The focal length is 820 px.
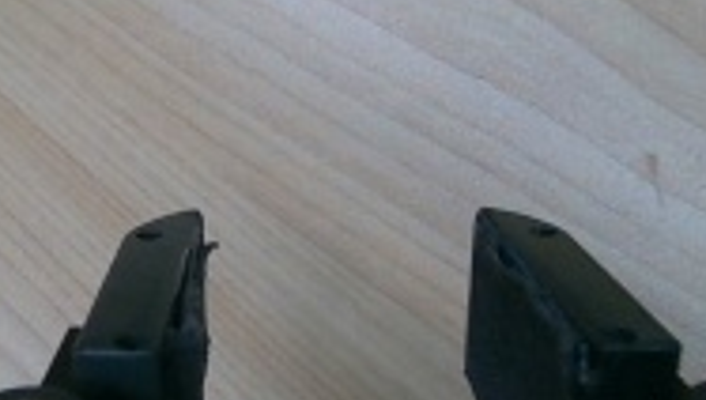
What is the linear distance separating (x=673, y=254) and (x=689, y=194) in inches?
0.45

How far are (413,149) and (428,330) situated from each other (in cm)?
3.4

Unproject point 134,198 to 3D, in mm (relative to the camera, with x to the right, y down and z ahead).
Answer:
(-43, 0, 157)

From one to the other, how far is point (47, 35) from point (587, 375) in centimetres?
13.8

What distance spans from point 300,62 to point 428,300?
5.3cm

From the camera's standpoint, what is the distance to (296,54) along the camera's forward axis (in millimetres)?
164

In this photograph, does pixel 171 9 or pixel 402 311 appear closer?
pixel 402 311

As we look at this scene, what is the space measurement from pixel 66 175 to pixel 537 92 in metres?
0.093

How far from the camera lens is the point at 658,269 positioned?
148 millimetres

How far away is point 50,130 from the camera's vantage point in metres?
0.162

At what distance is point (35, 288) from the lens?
0.152m

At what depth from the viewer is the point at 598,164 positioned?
15.4 centimetres

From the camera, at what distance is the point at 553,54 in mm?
161

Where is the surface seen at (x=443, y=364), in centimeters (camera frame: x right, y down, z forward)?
(1.5, 2.9, 14.5)

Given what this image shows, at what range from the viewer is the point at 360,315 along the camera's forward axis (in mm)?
148

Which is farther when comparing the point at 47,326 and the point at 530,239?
the point at 47,326

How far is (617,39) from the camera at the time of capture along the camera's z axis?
6.33 inches

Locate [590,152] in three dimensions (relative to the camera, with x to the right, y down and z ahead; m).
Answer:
(0.043, -0.008, 0.155)

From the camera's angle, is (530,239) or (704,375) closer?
(530,239)

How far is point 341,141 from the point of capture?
158 mm

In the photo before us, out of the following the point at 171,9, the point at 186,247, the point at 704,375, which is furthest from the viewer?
the point at 171,9

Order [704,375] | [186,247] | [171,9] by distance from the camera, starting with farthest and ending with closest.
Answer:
[171,9], [704,375], [186,247]

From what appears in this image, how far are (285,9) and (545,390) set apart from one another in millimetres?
110
